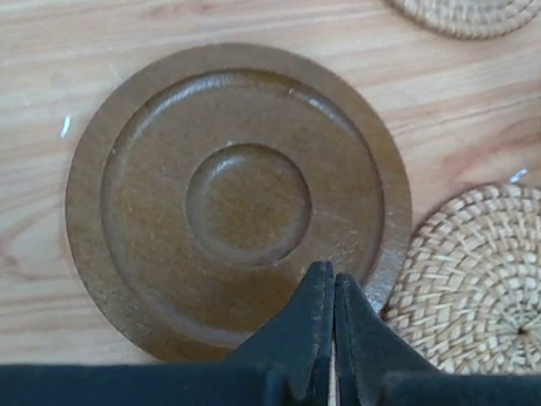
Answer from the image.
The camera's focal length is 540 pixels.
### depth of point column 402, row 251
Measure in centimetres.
Around 18.1 cm.

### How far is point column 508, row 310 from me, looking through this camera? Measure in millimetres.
Around 190 mm.

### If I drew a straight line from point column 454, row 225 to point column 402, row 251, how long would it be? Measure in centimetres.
Around 2.4 cm.

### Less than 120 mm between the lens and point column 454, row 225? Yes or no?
No.

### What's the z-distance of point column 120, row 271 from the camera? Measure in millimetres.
Around 166 mm.

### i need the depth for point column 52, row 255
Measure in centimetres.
Around 17.1 cm.

